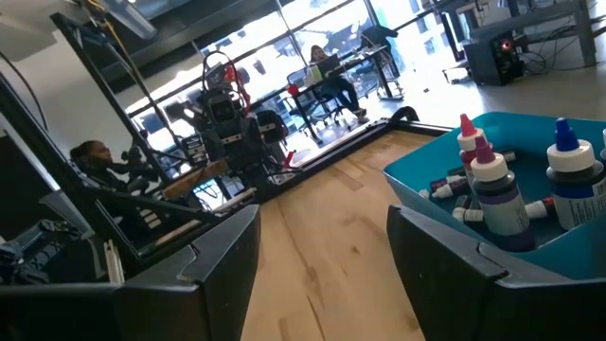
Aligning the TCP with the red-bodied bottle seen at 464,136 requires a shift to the right.
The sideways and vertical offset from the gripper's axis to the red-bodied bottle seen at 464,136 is 16.5 cm to the right and 2.9 cm down.
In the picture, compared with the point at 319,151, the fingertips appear lower.
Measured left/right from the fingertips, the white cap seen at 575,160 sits 19.5 cm to the right.
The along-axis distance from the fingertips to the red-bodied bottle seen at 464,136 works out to 23.2 cm.
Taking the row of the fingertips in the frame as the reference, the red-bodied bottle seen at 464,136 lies above it.
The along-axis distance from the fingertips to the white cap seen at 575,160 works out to 12.3 cm.
